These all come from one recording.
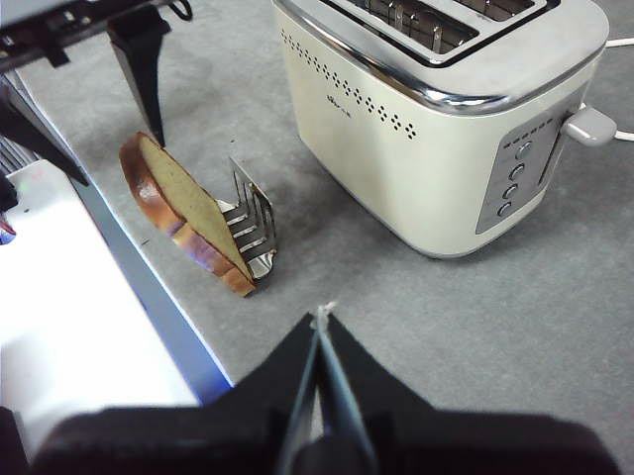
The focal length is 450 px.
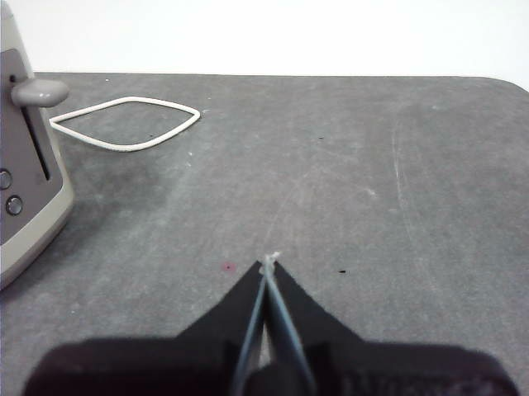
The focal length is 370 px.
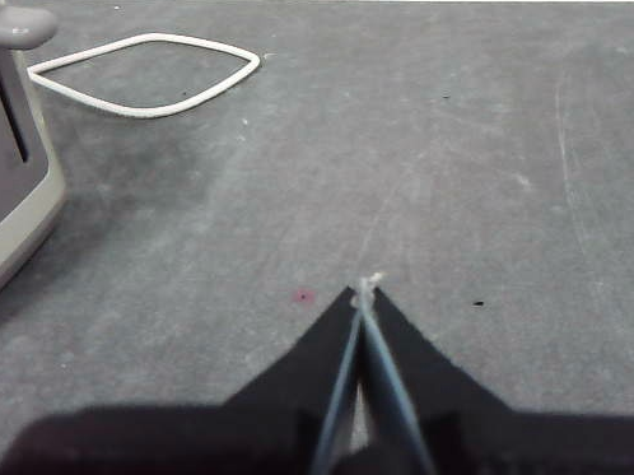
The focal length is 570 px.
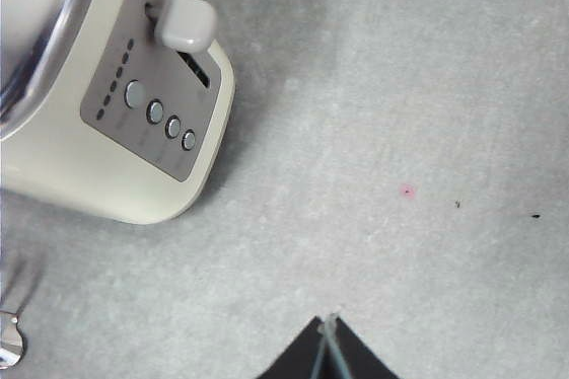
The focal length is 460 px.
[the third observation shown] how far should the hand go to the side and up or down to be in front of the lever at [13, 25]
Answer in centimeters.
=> left: 14.8 / up: 4.8
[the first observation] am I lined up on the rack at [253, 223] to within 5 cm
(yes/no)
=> No
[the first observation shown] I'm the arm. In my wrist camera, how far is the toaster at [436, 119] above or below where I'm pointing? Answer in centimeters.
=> up: 4.0
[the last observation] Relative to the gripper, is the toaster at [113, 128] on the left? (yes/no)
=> Yes
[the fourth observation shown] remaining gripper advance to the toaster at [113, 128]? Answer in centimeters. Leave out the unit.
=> 11.8
